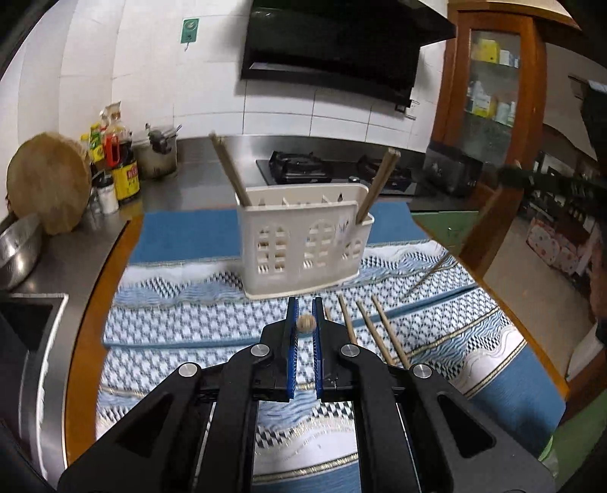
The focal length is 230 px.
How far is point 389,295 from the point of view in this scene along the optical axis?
0.356 meters

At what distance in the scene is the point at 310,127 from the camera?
3.452 feet

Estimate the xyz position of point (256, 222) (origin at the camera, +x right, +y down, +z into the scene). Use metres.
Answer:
(-0.056, -0.025, 0.259)

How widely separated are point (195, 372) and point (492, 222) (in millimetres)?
1439

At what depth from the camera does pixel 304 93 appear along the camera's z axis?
0.940 m

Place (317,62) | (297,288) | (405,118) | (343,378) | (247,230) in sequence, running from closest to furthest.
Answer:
(343,378) < (247,230) < (297,288) < (317,62) < (405,118)

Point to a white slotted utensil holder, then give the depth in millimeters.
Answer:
[303,242], 298 millimeters

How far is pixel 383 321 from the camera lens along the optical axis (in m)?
0.314

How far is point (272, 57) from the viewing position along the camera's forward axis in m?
0.747

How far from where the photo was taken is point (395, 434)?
0.042 metres

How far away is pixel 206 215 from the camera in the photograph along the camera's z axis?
18.93 inches

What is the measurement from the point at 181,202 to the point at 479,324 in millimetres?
772

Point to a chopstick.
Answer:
(306, 322)

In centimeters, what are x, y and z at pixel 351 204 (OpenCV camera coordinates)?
(5.6, -5.2, 28.7)

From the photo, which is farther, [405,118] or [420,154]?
[420,154]

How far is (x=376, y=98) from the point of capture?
1045 millimetres

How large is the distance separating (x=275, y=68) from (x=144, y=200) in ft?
2.456

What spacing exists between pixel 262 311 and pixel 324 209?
6.29 inches

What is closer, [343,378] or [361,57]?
[343,378]
